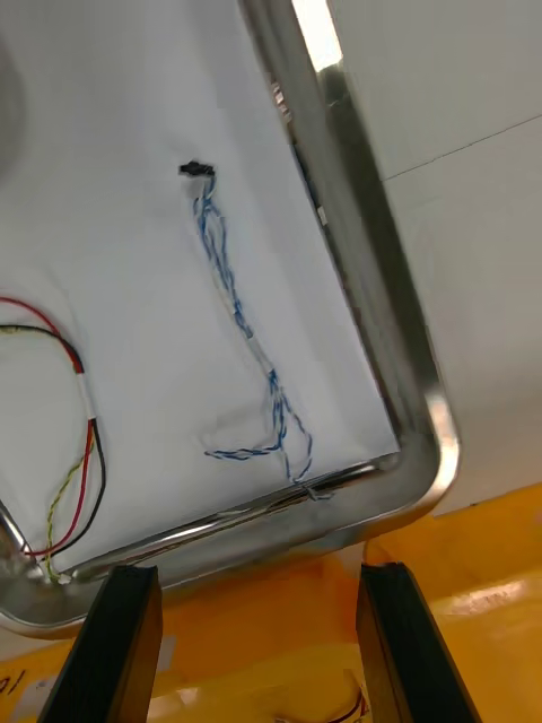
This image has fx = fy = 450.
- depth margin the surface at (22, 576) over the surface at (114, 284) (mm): 33
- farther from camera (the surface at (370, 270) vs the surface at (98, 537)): surface at (98, 537)
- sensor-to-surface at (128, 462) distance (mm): 236
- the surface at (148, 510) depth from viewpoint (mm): 245
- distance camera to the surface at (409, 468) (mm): 223
